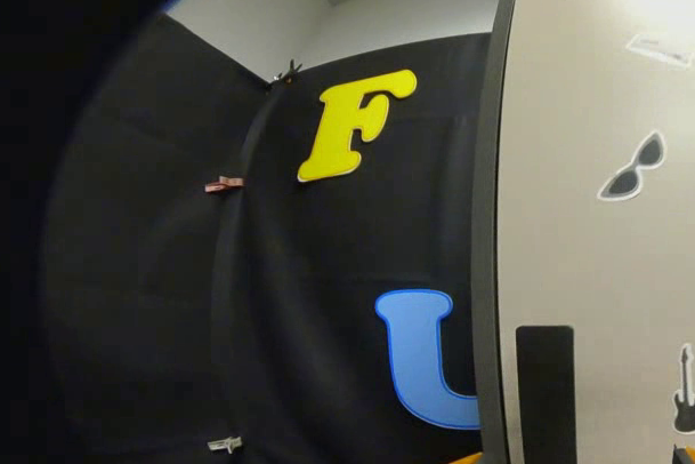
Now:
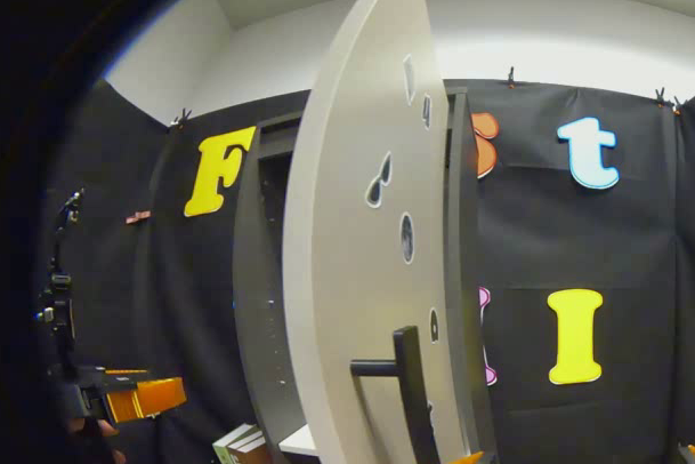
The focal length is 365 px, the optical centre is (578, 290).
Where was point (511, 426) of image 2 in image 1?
hidden
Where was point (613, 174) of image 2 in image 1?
out of view
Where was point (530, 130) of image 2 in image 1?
out of view
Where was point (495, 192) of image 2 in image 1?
hidden
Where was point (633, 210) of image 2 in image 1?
out of view
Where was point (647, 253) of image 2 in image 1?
out of view
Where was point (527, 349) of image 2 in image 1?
out of view
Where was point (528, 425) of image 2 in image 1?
out of view
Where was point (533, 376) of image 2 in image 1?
out of view
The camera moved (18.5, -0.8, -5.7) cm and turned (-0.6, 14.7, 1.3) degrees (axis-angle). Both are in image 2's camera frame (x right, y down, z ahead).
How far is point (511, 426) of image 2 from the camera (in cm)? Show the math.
Same point in image 1: hidden, so can't triangulate
Depth by eye: about 105.2 cm
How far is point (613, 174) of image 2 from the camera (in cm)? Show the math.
Same point in image 1: out of view, so can't triangulate
Depth by eye: about 114.5 cm
